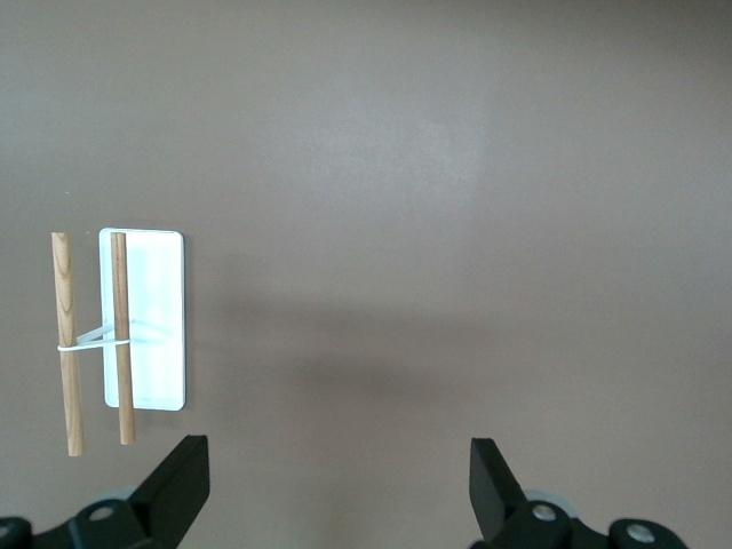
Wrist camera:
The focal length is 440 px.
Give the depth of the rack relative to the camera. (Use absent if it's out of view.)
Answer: 574 millimeters
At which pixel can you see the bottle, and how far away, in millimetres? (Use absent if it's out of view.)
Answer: absent
